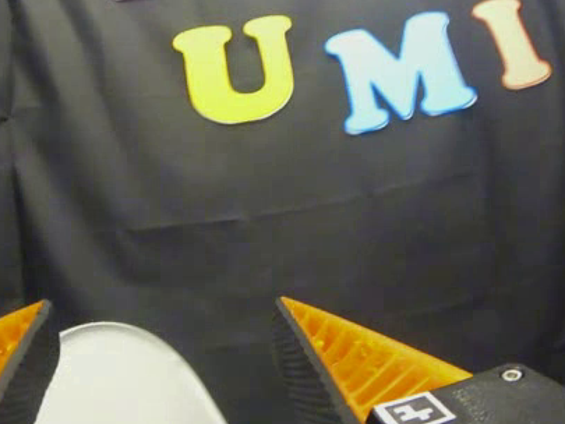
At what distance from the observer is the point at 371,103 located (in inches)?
46.01

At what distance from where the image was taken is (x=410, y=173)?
115.9 centimetres

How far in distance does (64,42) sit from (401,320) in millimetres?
1287

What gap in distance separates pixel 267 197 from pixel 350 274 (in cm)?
31.5

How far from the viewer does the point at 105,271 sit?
1.141 meters

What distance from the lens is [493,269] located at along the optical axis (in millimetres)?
1145

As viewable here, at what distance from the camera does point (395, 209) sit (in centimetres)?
116.1

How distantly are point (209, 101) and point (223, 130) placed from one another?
0.339 ft

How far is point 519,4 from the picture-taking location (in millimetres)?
1119

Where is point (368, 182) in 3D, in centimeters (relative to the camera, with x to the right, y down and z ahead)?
(22.4, -8.1, 116.7)

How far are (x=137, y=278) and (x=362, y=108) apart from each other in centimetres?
77.9

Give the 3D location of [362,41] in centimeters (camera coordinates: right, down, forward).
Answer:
(23.9, -52.2, 117.2)

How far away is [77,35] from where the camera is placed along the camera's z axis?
3.728 ft

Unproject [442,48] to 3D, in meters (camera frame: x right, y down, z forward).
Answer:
(0.471, -0.486, 1.150)

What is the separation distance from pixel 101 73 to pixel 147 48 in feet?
0.519

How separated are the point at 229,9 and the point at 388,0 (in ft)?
1.558

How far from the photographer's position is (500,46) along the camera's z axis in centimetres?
112.7

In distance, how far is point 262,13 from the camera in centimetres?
120.0
